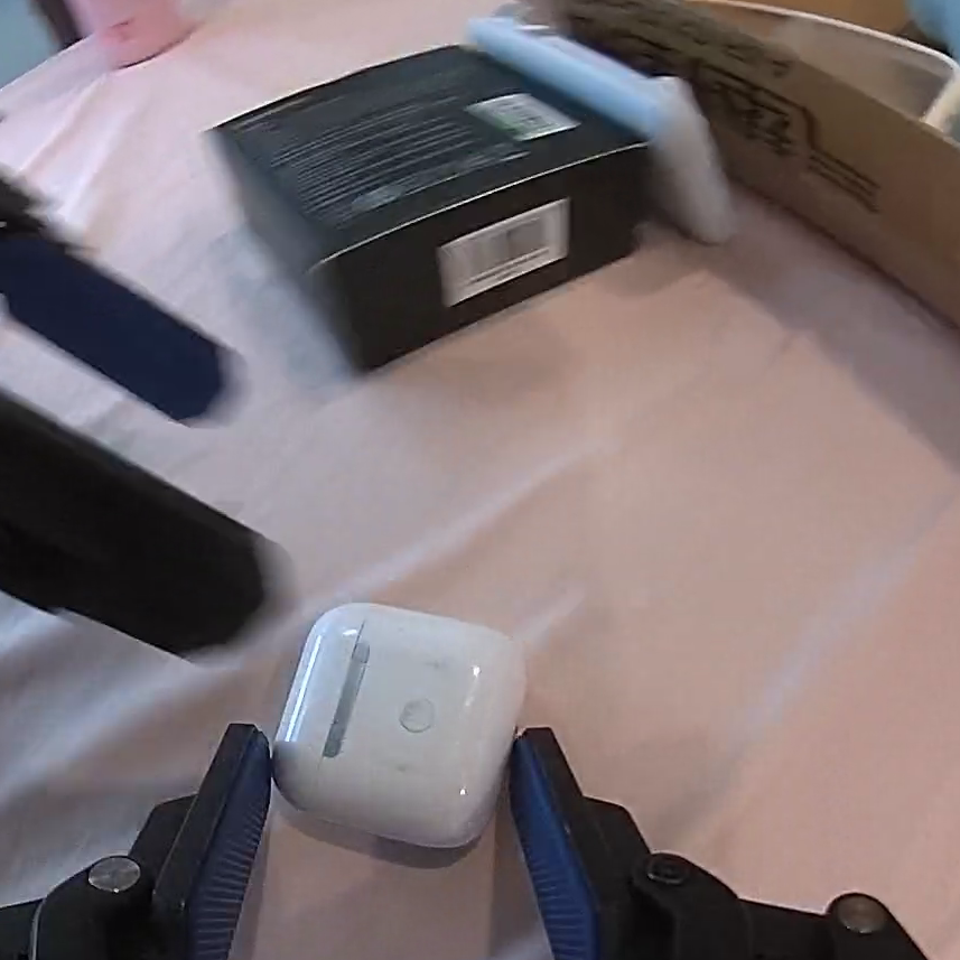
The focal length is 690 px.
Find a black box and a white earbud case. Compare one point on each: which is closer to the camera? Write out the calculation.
Black box: pixel (445, 203), depth ≈ 15.2 cm
White earbud case: pixel (397, 724), depth ≈ 11.4 cm
Compare the depths: 11.4 < 15.2
Answer: white earbud case
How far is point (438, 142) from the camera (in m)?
0.165
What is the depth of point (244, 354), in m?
0.190
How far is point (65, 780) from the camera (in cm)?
13.5
